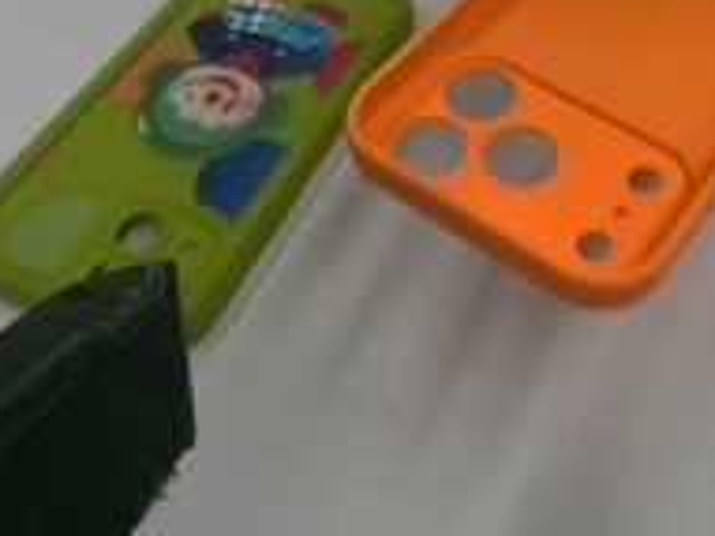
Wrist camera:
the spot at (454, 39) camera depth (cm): 18.9
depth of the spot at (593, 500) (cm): 19.3
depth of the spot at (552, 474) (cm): 19.7
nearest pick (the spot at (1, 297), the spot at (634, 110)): spot at (634, 110)
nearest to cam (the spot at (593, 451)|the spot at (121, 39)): spot at (593, 451)
